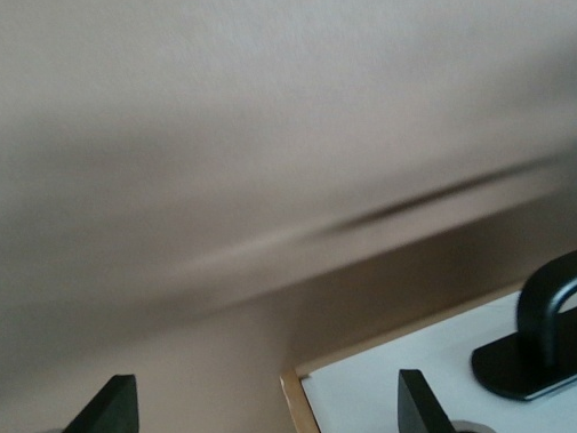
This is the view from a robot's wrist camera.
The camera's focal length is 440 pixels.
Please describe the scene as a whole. Most of the view is filled by a smooth greyish-beige surface crossed by a soft diagonal ridge and shadow. At the lower right is a white panel with a light brown border, on which a black curved piece rises from a flat black base. Two dark gripper fingers enter from the bottom edge.
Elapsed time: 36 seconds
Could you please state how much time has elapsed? The elapsed time is 36 seconds.
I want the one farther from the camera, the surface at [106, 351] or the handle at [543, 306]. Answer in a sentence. I'd go with the surface at [106, 351].
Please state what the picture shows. The picture shows a plain greyish-beige surface with a soft ridge across it, beside a white panel with a light brown edge and a black curved handle-like object, with two dark gripper fingers at the bottom.
